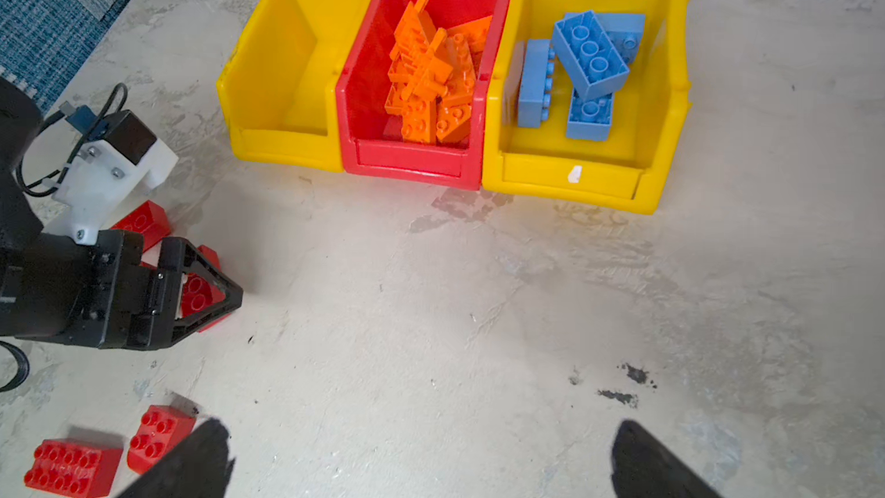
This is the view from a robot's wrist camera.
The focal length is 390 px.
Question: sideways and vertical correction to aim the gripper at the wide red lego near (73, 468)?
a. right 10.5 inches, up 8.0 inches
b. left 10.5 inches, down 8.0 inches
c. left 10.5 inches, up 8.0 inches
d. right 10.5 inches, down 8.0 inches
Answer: b

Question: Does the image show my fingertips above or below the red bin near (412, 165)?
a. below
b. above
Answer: a

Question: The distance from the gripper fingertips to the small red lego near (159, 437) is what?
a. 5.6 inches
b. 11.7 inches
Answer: b

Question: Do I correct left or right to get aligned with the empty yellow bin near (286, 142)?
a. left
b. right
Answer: a

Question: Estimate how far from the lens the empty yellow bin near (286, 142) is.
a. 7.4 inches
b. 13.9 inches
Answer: b

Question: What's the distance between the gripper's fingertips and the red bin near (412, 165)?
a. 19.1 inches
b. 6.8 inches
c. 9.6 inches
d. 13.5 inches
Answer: c

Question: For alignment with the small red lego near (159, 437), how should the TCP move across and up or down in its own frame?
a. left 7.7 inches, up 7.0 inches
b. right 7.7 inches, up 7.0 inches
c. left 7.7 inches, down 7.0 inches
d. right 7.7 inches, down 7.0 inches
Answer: c

